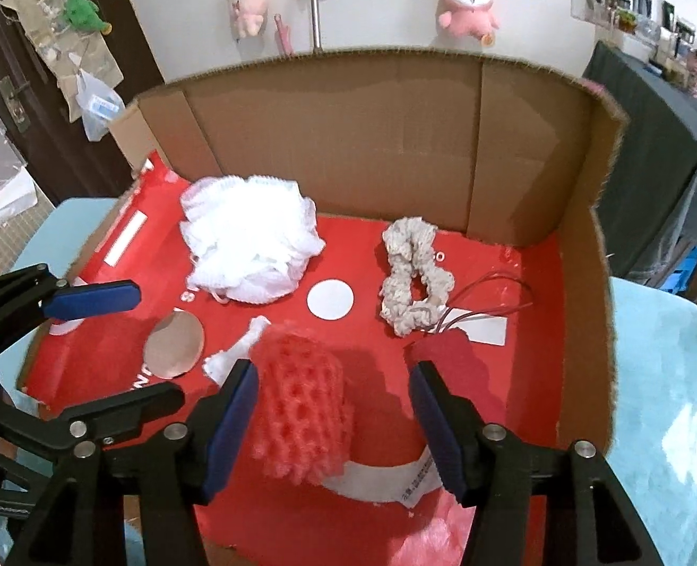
From the camera, how far is the point at (x=447, y=354)? In cm, please. No need to be exact.
=> 16 cm.
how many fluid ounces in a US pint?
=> A US pint is 16 US fluid ounces.
Which is the more distant of the spot at (x=592, y=388) and the spot at (x=225, y=84)?
=> The spot at (x=225, y=84).
How far would I have to move to get from the point at (x=447, y=354) to the spot at (x=580, y=415) in a straight line? In cm, please. No need to be exact.
=> 8 cm.
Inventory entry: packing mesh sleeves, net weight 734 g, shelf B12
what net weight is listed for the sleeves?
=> 734 g
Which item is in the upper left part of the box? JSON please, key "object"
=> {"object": "white mesh bath pouf"}
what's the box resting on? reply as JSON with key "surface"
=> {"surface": "light blue tabletop or table cover"}
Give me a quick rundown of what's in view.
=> Several soft items, including a white mesh pouf, a beige scrunchie and a piece of red foam netting, sit in an open box with a red bottom. Black gripper fingers with blue pads reach in from the left and the bottom. Behind it are a pale wall with pink plush toys, a dark door and a table with a dark cover.
Using depth, how far is the open cardboard box at (x=362, y=131) from the spot at (x=187, y=439)? In cm, please. No need to be exact.
=> 19 cm.
